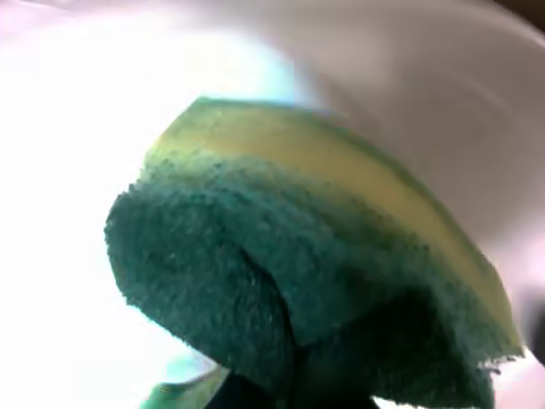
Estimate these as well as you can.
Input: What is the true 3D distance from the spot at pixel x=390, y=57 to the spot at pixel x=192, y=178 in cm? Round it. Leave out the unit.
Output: 5
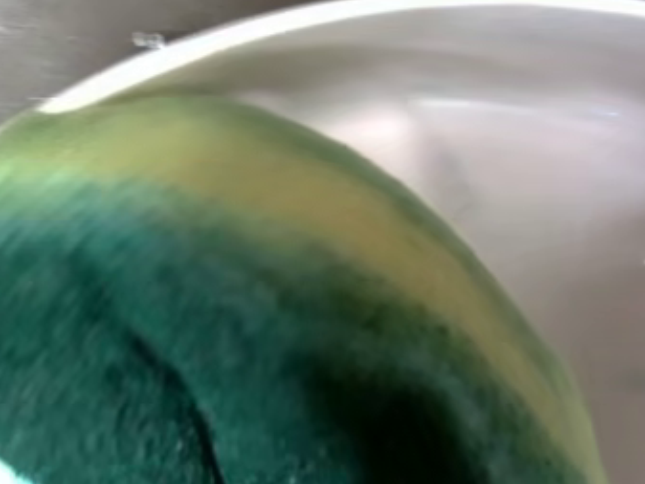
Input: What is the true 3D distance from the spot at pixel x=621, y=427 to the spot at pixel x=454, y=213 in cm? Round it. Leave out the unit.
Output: 5
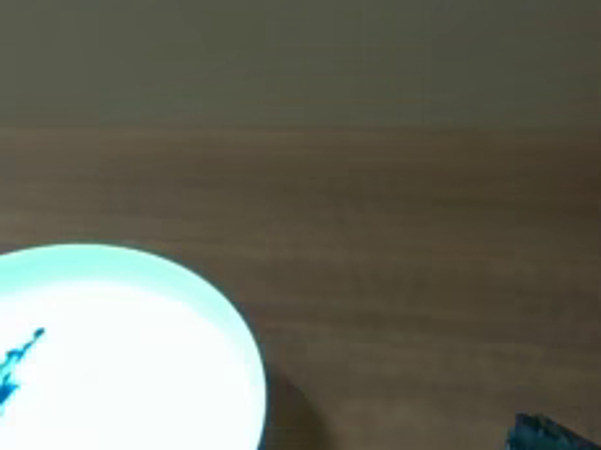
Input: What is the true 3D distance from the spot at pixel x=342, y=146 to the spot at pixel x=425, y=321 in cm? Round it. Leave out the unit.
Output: 20
